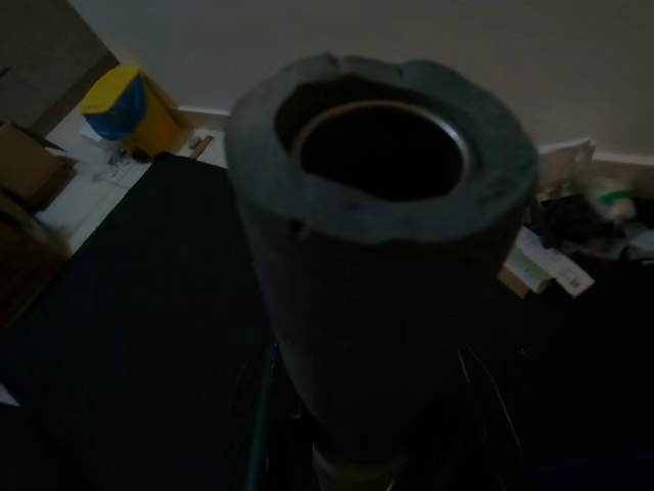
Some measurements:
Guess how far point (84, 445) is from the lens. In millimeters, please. 851 millimeters
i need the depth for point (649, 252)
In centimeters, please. 61.8 centimeters
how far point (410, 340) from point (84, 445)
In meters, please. 1.033 meters
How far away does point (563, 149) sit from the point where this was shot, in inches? 25.2 inches
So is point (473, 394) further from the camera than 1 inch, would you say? Yes
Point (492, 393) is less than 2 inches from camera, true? No
